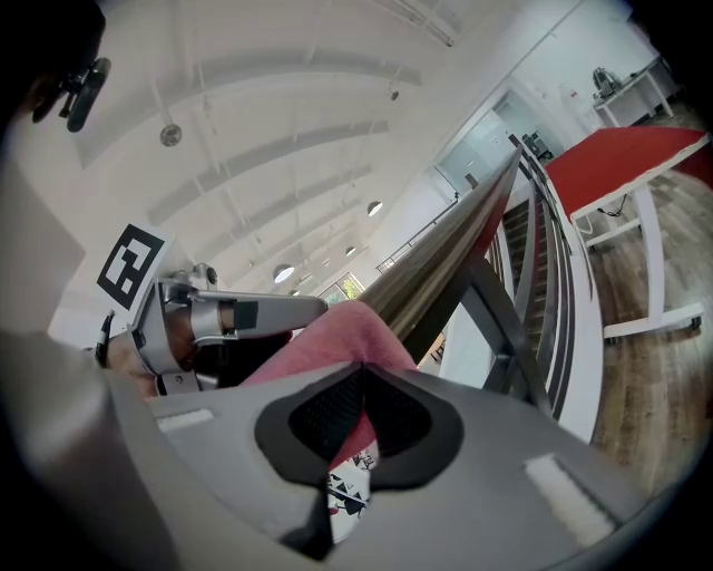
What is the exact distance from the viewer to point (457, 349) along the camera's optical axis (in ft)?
5.532

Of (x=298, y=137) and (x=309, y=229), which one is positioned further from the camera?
(x=309, y=229)

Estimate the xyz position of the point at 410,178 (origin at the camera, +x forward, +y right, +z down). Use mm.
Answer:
(3898, 1254, -2696)

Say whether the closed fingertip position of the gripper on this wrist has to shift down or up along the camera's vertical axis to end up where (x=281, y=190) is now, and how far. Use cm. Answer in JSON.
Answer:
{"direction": "up", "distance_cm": 181.7}

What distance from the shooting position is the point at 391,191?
453.1cm

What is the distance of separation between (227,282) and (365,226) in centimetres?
472.2

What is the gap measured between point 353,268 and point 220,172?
18.655 feet

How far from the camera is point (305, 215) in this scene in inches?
153.15

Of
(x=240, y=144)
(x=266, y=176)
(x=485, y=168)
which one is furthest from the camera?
(x=485, y=168)

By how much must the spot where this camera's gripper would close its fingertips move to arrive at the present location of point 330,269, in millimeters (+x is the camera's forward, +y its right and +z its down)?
(5734, -1123, -511)

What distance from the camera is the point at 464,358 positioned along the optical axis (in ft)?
5.538

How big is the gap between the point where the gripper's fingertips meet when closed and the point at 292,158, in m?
3.416

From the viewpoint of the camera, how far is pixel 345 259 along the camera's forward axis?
20.189 ft

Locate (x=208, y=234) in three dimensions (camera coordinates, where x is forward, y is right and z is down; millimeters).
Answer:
(2282, -2692, -834)

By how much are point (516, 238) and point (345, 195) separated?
4.084 m

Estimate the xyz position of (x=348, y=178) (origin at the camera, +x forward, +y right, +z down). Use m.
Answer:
(3.782, -0.355, -2.565)

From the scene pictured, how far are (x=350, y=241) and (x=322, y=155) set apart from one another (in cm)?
358.8

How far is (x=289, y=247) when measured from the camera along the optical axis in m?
4.167

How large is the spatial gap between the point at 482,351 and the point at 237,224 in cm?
445.4

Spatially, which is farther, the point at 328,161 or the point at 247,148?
the point at 328,161

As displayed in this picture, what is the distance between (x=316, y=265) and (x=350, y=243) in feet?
5.016

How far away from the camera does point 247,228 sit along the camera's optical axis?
2.894 metres

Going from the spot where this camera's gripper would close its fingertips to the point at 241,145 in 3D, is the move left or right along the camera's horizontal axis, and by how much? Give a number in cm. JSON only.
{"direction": "left", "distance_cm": 166.6}

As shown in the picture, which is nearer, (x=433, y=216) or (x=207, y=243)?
(x=207, y=243)

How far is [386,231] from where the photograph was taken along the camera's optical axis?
19.026 ft

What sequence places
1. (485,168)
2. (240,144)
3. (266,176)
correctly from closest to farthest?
(240,144) → (266,176) → (485,168)

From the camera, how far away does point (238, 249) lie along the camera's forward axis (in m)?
3.107
